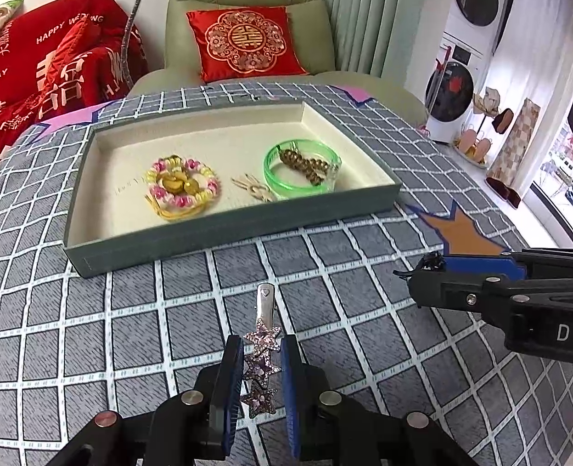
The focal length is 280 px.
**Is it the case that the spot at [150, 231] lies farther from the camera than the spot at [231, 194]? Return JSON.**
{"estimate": false}

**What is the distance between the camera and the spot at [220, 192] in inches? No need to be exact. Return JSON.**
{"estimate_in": 10}

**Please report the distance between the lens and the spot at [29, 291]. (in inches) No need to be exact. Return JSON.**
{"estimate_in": 6}

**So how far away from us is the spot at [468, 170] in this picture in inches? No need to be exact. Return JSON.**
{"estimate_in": 71}

